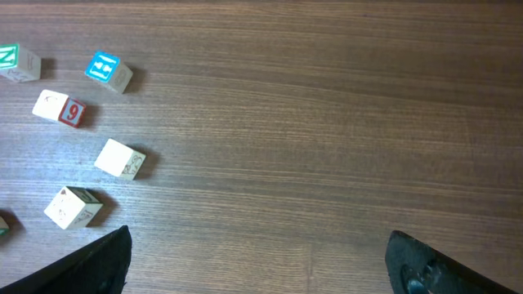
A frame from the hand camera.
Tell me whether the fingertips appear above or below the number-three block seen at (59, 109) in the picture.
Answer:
below
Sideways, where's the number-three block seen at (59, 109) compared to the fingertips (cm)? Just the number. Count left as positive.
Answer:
21.2
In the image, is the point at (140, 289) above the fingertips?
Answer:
no
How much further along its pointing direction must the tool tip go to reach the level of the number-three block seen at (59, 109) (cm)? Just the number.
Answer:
19.4
